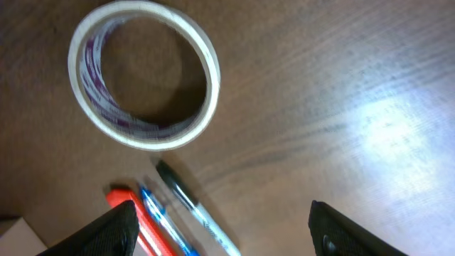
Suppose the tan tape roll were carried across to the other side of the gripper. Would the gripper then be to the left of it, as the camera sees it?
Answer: Yes
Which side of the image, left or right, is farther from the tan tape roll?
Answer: Right
